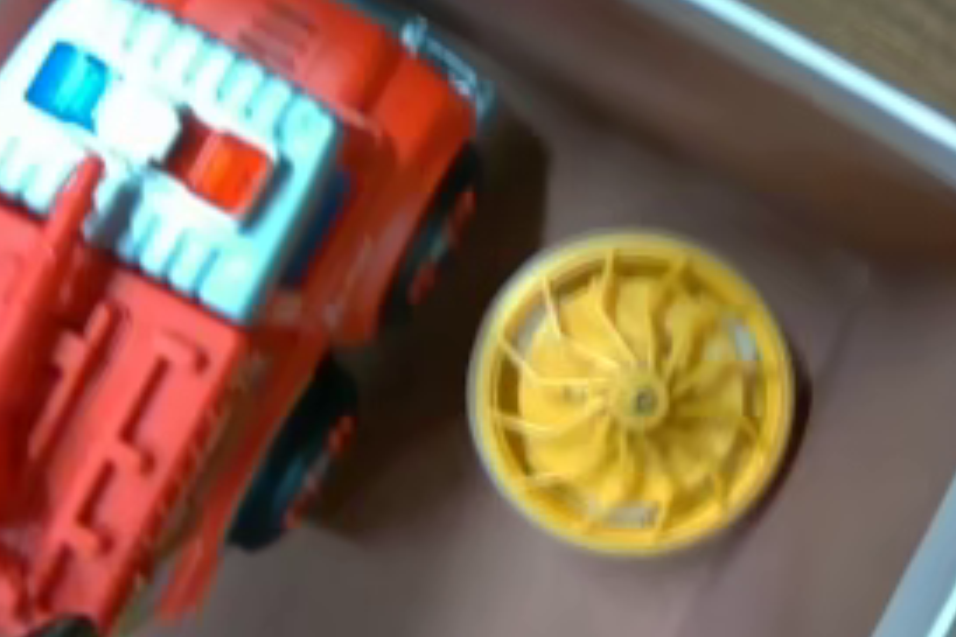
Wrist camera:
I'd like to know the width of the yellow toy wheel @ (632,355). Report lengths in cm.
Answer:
5.0 cm
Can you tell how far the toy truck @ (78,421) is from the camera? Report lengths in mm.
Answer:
126 mm
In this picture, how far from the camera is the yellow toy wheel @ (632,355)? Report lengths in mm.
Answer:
176 mm
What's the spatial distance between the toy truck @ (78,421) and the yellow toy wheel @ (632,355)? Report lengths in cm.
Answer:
8.1 cm
